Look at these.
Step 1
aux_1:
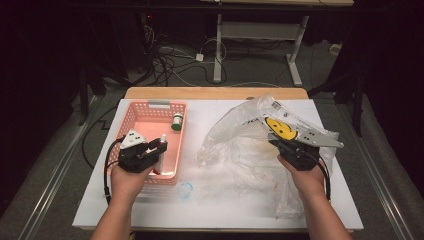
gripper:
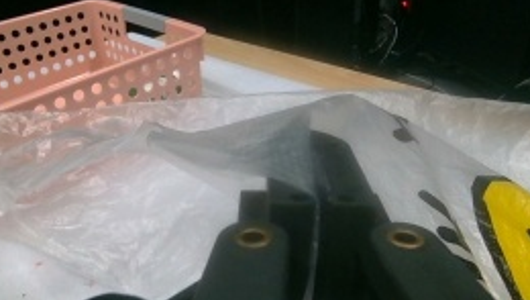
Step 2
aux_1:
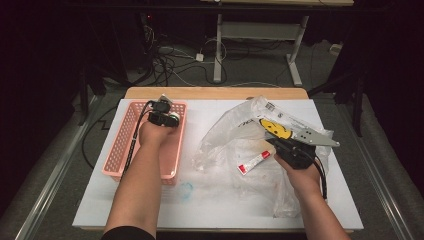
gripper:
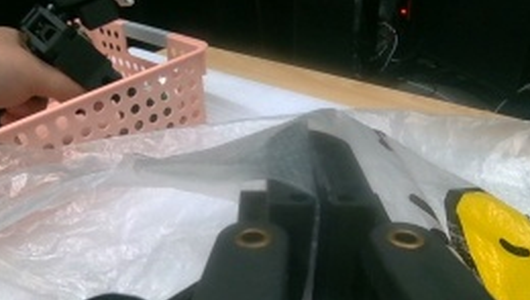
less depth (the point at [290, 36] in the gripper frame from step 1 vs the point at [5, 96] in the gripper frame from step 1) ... the point at [5, 96] in the gripper frame from step 1
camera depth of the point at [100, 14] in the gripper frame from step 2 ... 0.37 m
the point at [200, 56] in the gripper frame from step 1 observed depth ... 0.41 m
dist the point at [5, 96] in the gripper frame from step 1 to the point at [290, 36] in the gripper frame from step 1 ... 1.08 m
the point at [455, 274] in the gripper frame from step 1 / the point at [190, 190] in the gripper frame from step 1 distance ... 0.27 m
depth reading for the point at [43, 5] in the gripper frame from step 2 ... 0.35 m
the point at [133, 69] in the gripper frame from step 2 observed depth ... 0.50 m
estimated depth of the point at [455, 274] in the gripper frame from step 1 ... 0.06 m
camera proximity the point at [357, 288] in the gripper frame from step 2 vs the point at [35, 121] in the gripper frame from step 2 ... the point at [357, 288] in the gripper frame from step 2
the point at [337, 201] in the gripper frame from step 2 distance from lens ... 0.08 m
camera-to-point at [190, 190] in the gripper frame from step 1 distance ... 0.32 m
